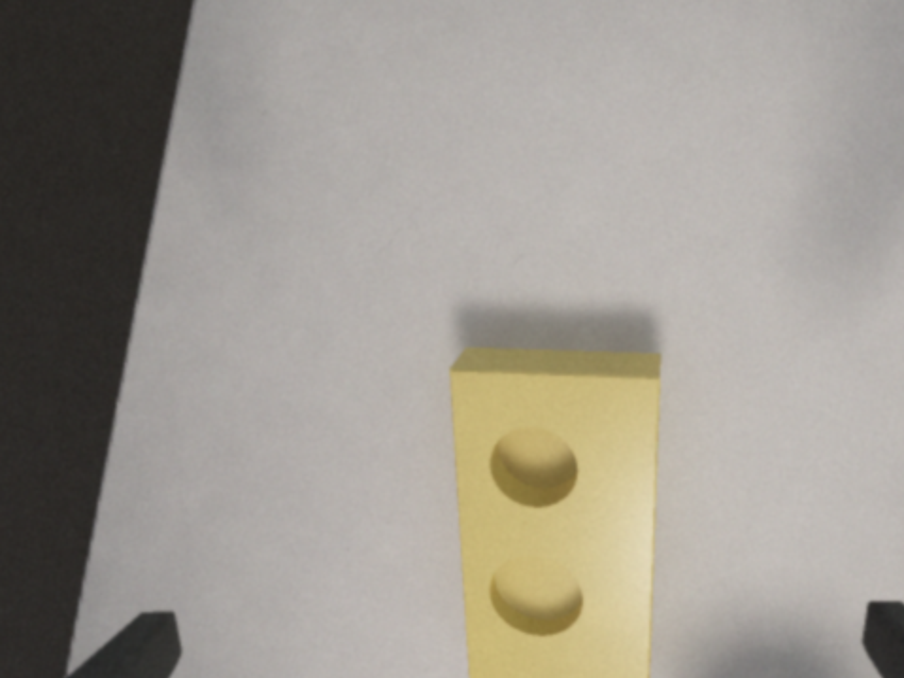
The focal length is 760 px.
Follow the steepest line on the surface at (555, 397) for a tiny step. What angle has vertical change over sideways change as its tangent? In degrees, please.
0°
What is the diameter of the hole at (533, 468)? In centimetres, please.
2cm
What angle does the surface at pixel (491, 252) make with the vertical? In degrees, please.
90°
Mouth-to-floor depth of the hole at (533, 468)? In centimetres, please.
1cm
